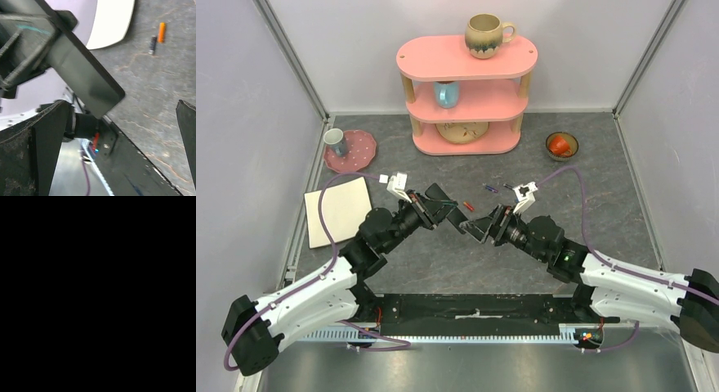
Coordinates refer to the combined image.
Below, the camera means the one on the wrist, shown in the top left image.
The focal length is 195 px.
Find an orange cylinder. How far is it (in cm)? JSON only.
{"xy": [162, 32], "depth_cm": 39.8}
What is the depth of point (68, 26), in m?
0.155
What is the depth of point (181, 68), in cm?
34.7
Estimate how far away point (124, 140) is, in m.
0.422
